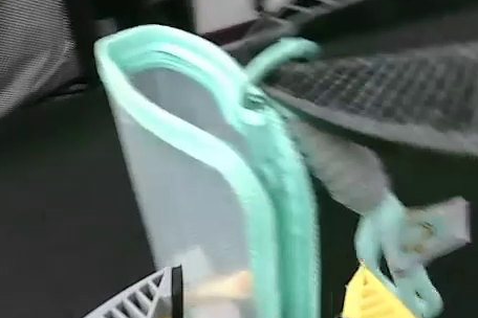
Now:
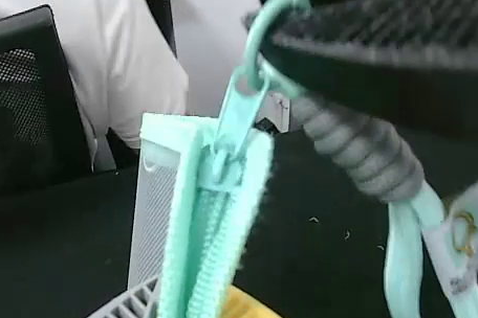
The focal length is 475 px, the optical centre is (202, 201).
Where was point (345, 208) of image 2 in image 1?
hidden
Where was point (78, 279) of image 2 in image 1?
[99, 190]
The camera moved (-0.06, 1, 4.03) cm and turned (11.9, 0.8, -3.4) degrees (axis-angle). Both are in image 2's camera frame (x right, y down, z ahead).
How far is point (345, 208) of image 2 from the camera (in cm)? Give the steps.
In image 1: hidden, so can't triangulate
Depth by eye ~ 42.8 cm
